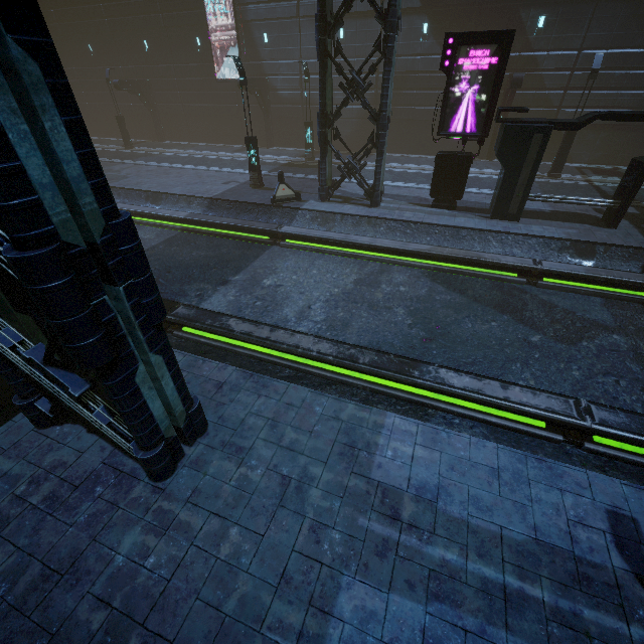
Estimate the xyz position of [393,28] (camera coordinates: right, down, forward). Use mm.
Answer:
(2514, -10248, 11250)

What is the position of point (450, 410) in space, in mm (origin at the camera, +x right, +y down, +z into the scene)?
(2770, 1901, 6953)

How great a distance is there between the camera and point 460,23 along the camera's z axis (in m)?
20.2

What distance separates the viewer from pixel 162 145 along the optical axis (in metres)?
30.1

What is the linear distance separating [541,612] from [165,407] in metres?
5.30

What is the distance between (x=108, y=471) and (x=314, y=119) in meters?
28.6

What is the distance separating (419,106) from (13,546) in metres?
28.8

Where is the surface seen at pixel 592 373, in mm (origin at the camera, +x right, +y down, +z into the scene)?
(6693, 1284, 7977)

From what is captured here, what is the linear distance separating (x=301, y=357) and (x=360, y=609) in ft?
17.0

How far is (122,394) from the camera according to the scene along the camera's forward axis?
3.83 metres

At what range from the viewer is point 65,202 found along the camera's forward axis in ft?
9.74

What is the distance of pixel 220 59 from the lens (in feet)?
86.3

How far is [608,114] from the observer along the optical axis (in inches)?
426

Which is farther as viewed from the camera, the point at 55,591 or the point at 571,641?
the point at 55,591

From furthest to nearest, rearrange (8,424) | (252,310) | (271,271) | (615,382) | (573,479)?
1. (271,271)
2. (252,310)
3. (615,382)
4. (8,424)
5. (573,479)

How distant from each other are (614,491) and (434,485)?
2577 mm

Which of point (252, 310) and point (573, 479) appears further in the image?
point (252, 310)

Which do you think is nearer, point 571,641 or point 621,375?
point 571,641

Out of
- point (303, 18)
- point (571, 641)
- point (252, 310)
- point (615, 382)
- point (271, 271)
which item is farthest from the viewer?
point (303, 18)

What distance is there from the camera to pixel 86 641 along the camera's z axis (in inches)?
137

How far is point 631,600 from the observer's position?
3699mm

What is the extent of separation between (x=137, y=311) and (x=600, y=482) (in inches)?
269

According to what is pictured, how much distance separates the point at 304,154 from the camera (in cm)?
2569
